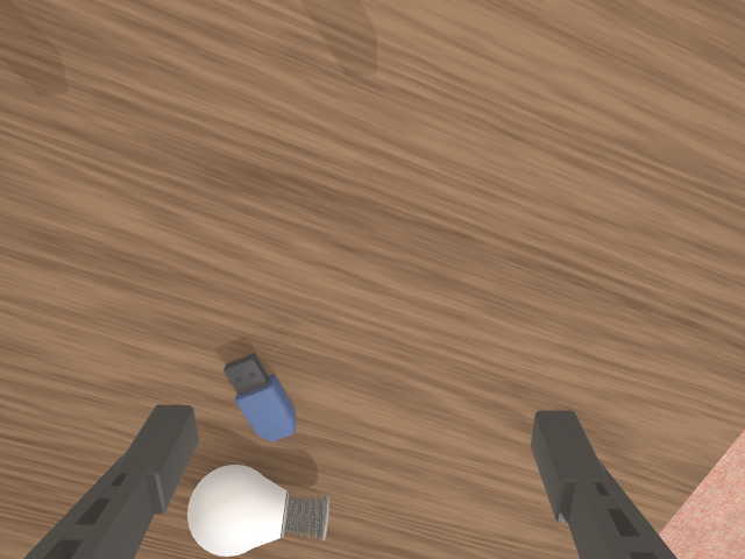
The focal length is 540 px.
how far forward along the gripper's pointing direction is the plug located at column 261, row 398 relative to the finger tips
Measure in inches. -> 2.6
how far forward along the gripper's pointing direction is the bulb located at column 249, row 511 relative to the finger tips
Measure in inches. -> 2.0
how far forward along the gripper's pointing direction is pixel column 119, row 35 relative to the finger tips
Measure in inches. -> 2.9
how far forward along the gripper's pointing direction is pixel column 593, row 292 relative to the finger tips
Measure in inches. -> 3.3
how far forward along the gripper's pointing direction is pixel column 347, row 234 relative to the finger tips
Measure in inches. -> 3.1
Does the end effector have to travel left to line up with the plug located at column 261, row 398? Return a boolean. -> true
